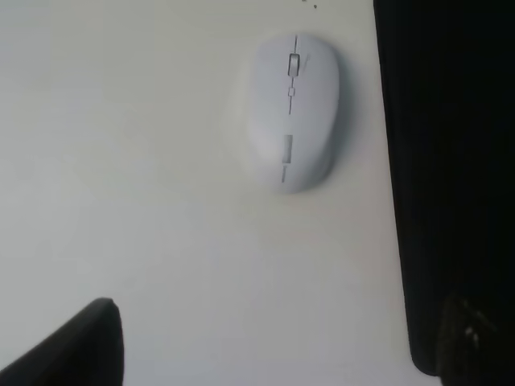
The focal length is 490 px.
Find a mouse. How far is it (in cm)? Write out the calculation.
Pixel: (294, 88)
Endpoints: (287, 193), (298, 33)
Size in the image = sqrt((298 - 287)^2 + (193 - 33)^2) = 160 px
Actual size ≈ 10.6 cm
Distance from the camera = focal length * actual size / size in the image = 490 * 10.6 / 160 = 32.5 cm
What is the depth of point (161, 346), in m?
0.34
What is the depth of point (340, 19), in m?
0.34
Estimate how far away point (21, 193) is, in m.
0.34
